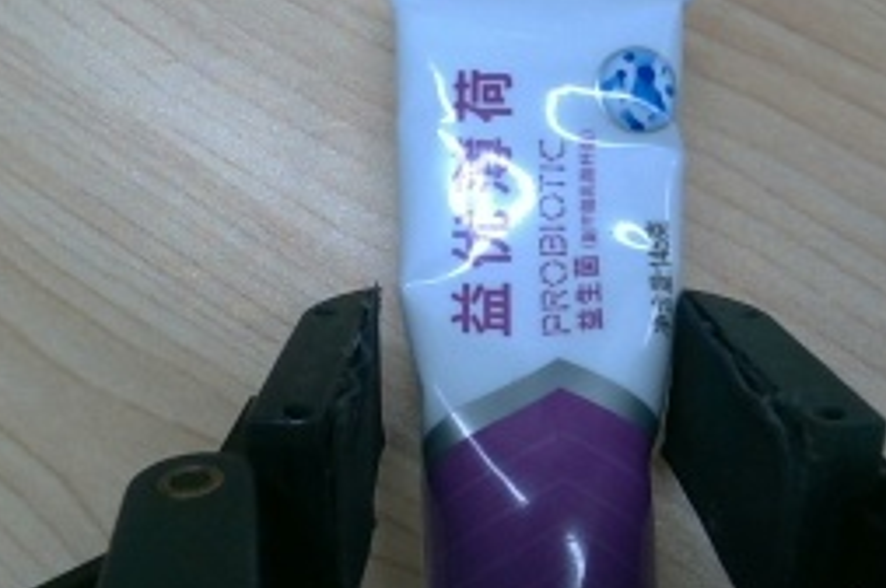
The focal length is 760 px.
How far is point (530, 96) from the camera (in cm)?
9.2
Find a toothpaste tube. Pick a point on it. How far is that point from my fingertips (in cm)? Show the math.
Where the fingertips would meet: at (521, 344), depth: about 11.2 cm
Toothpaste tube: at (537, 54), depth: about 10.6 cm
Ahead = object depth - fingertip depth = 10.6 - 11.2 = -0.6 cm
Right of the fingertips: about 0.2 cm
Down from the fingertips: about -4.1 cm
Total distance = sqrt(ahead^2 + right^2 + down^2) = sqrt((-0.6)^2 + 0.2^2 + (-4.1)^2) = 4.1 cm
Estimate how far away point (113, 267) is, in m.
0.121
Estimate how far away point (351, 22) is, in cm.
12.9
